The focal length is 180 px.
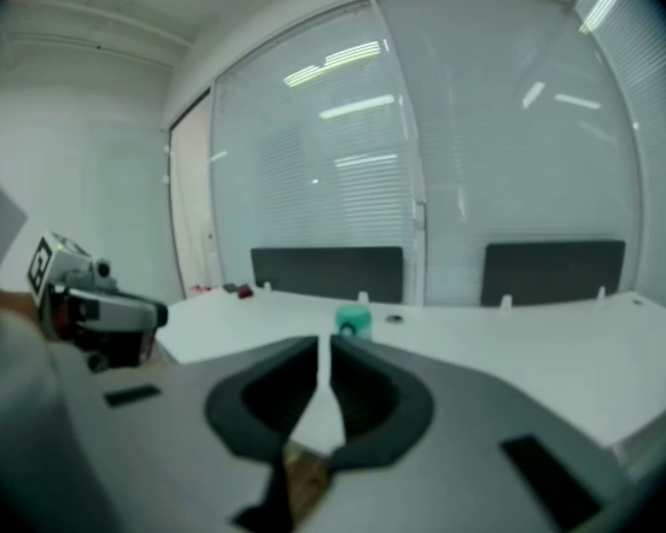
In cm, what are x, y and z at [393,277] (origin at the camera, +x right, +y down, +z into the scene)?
(24.0, 4.7, 70.1)

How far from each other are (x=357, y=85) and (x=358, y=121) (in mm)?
190

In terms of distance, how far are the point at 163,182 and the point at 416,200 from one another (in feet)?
7.547

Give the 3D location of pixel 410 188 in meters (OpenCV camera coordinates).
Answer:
(0.299, -0.290, 0.625)

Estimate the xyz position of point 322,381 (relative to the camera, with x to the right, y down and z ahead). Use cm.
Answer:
(-2.2, 27.5, 39.9)

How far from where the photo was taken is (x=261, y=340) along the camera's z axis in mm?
565

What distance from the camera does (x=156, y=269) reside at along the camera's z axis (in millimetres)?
1382

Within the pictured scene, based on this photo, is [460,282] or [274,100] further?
[274,100]

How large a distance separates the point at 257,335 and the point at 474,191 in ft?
3.059

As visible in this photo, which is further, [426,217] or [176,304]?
[176,304]

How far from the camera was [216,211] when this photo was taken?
1089 mm

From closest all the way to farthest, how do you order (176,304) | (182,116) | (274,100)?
(274,100) → (176,304) → (182,116)

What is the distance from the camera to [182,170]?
1463 mm

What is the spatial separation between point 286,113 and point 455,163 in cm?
82.7

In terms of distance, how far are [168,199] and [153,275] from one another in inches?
32.13

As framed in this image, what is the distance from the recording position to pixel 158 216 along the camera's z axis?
1353 millimetres

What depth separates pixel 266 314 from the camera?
2.435ft

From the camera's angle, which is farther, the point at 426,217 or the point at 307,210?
the point at 307,210

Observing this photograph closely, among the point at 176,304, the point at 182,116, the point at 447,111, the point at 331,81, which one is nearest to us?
the point at 447,111

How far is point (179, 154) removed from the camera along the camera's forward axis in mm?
1378

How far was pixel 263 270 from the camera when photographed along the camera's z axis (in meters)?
0.966

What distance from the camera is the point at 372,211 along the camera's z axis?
704 mm

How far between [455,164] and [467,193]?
11.5cm
